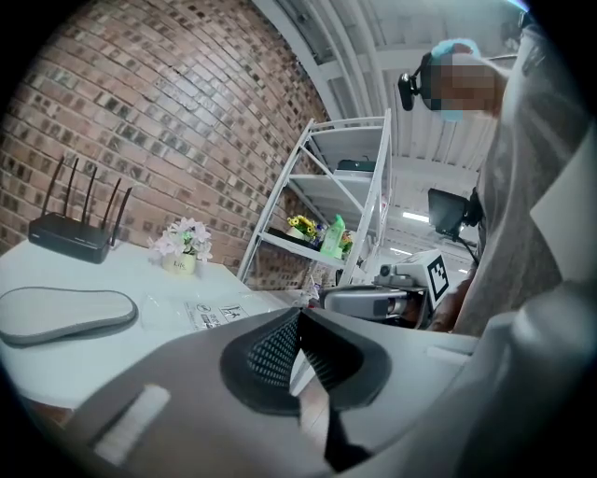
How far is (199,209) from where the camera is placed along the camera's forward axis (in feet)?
1.94

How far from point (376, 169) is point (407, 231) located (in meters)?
4.20

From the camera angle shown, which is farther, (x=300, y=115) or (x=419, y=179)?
(x=419, y=179)

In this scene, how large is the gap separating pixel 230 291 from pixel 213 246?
12.85 inches

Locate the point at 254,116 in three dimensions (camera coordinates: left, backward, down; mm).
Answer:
(246, -643, -696)

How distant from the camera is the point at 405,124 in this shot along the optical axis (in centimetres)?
126.0

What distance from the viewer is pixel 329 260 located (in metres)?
0.60

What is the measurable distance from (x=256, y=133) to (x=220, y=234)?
628 mm

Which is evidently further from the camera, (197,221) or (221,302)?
(197,221)

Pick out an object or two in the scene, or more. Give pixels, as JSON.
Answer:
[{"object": "insole", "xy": [60, 313]}]

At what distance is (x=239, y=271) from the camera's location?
81.9cm

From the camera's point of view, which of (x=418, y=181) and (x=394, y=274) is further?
(x=418, y=181)

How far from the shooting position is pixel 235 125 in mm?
590

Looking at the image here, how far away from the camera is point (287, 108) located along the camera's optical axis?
792 mm

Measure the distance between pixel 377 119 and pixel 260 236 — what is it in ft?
3.40

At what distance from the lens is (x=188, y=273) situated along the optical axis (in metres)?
0.44

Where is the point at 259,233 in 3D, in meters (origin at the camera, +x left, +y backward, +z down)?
(0.226, -0.836, -0.019)

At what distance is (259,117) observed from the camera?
2.202ft
